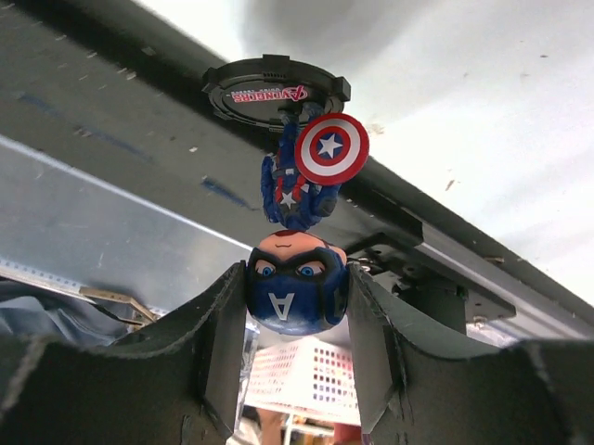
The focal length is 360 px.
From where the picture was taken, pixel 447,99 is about 174 mm away.
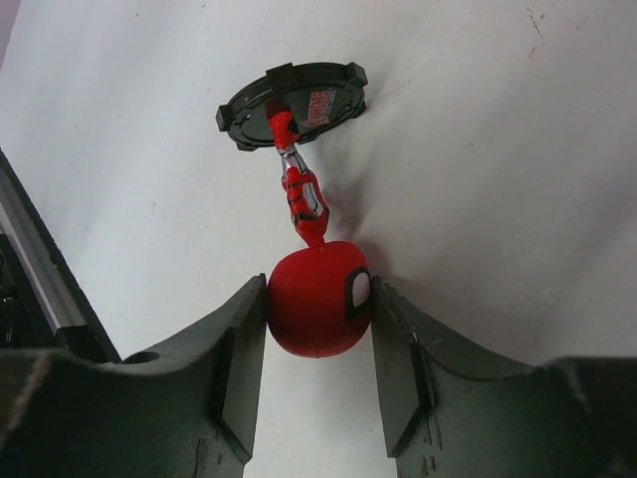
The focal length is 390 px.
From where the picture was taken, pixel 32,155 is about 366 mm away.
